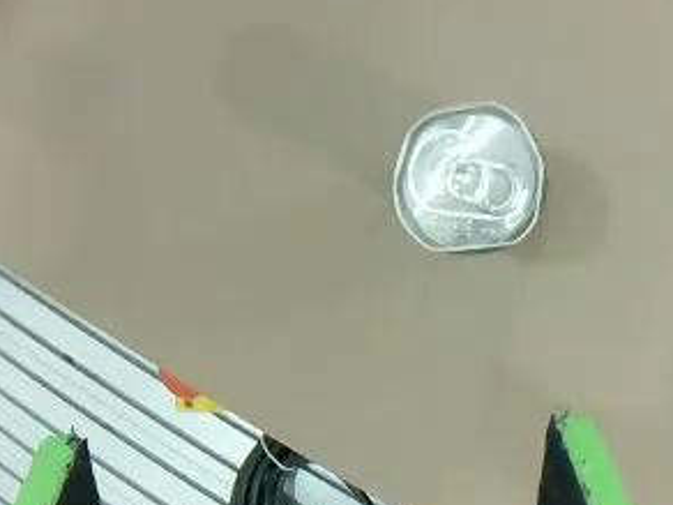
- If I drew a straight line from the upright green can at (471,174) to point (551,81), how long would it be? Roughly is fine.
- 14 cm.
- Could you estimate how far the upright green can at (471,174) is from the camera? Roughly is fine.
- 26 cm.
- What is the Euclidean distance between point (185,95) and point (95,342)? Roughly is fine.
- 23 cm.
